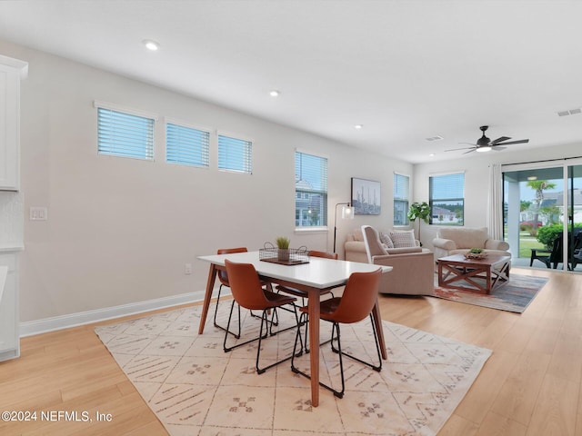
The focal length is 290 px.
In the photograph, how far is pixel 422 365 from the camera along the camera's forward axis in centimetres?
227

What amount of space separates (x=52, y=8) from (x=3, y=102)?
0.82m

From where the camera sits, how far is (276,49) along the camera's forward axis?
2736 millimetres

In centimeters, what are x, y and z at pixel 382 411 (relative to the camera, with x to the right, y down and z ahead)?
(54, 115, 173)

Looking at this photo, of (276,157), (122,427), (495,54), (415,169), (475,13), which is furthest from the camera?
(415,169)

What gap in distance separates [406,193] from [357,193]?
99.8 inches

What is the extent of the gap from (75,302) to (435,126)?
18.4ft

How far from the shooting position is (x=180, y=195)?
376 cm

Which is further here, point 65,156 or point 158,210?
point 158,210

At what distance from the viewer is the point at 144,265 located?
3.47m

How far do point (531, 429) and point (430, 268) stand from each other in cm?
268

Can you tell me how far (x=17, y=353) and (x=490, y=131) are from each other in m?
6.90

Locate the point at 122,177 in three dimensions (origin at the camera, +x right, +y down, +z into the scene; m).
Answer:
(-1.91, -0.46, 3.30)

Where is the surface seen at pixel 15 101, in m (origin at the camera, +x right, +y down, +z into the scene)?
(-2.20, -0.93, 2.34)

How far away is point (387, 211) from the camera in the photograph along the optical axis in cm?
745

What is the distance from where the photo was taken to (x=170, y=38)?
2576 millimetres

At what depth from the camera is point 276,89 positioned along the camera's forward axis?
3596mm

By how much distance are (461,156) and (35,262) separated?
827 cm

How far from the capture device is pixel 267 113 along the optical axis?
4.43m

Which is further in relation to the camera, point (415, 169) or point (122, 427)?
point (415, 169)

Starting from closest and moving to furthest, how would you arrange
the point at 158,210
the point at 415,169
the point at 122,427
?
1. the point at 122,427
2. the point at 158,210
3. the point at 415,169

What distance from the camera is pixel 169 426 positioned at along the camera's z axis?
1592 mm

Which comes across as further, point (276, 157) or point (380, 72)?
point (276, 157)
